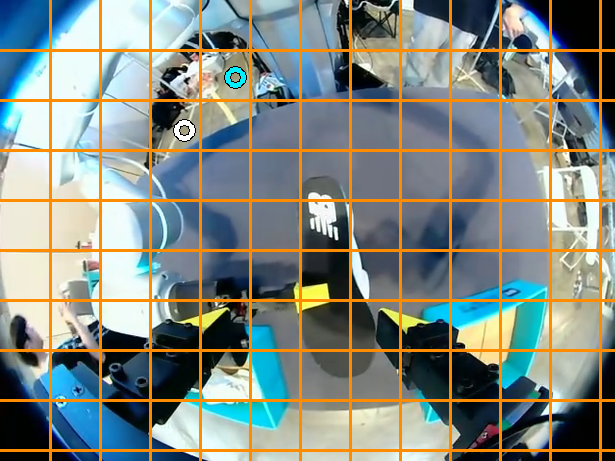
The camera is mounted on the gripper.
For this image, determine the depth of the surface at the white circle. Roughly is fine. It's roughly 166 cm from the lens.
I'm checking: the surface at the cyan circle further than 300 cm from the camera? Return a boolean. false
